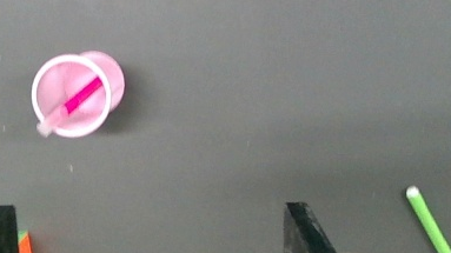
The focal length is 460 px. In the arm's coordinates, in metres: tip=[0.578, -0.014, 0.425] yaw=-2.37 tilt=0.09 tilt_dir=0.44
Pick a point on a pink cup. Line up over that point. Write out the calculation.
Pink cup: at (38, 95)
Going straight down, the gripper lands at: (201, 89)
Gap right in the picture: about -0.178 m
Gap up in the picture: about 0.006 m
Picture right, in the arm's axes = (cos(yaw), sin(yaw)) = (cos(-2.37), sin(-2.37)) = (-0.717, -0.697)
Picture up, in the arm's axes = (-sin(yaw), cos(yaw)) = (0.697, -0.717)
Move = gap right * picture right + gap up * picture up = -0.178 * (-0.717, -0.697) + 0.006 * (0.697, -0.717) = (0.132, 0.120) m
Goal = tip + move = (0.578, -0.014) + (0.132, 0.120) = (0.710, 0.106) m
Distance to move = sqrt(0.132^2 + 0.120^2) = 0.178 m
Lined up to begin with (within 0.02 m)? 0.178 >= 0.02, so no
